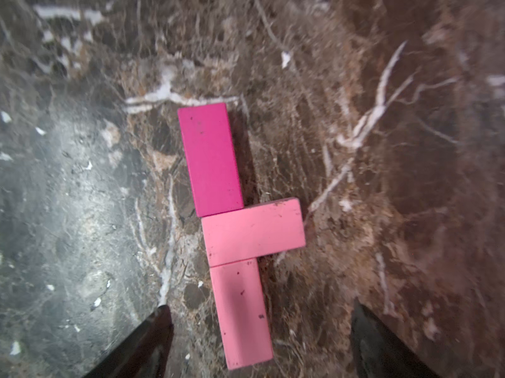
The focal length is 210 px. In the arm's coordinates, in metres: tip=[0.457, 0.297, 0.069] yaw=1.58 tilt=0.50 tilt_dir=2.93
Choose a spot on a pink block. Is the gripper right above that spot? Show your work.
Pink block: at (241, 313)
Where the gripper would land: (254, 283)
Error right in the picture ≈ -0.008 m
Error up in the picture ≈ -0.018 m
Picture right, in the arm's axes = (cos(yaw), sin(yaw)) = (cos(1.58), sin(1.58)) = (-0.009, 1.000)
Picture up, in the arm's axes = (-sin(yaw), cos(yaw)) = (-1.000, -0.009)
Move = error right · picture right + error up · picture up = -0.008 · (-0.009, 1.000) + (-0.018) · (-1.000, -0.009) = (0.018, -0.008) m
Goal = tip + move = (0.457, 0.297) + (0.018, -0.008) = (0.475, 0.289) m
Distance to move = √(0.018² + (-0.008)²) = 0.01970 m
Lined up (within 0.02 m)? 0.01970 < 0.02, so yes
